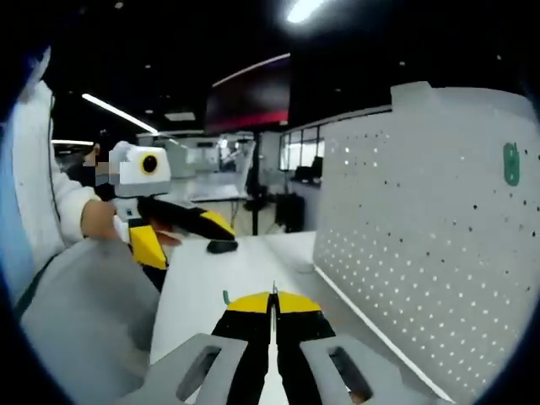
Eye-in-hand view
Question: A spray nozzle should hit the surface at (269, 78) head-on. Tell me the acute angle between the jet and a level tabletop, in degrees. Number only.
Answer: 0

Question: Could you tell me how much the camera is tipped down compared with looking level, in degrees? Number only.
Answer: 12

